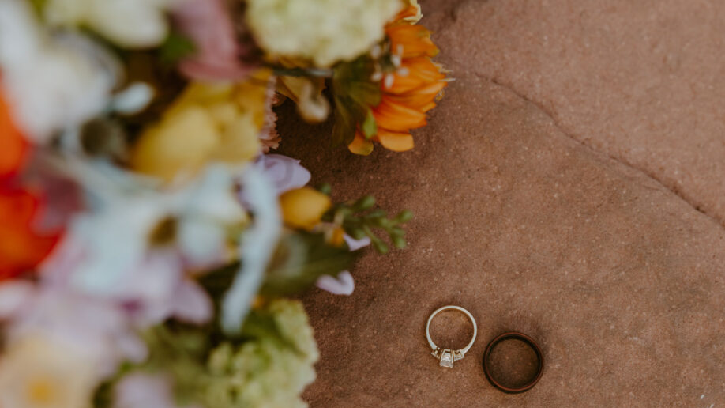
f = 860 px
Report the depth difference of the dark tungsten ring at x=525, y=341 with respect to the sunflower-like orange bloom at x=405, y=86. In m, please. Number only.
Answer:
0.083
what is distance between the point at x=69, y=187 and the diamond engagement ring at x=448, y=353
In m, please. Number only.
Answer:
0.191
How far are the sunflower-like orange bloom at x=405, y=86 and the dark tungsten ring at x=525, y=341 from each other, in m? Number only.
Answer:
0.133
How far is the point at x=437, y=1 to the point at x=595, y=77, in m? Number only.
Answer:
0.081
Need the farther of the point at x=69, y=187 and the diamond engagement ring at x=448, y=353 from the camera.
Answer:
diamond engagement ring at x=448, y=353
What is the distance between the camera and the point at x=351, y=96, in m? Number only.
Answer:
0.284
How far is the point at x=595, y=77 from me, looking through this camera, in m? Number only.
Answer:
0.400
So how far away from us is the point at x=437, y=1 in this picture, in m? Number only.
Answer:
0.402
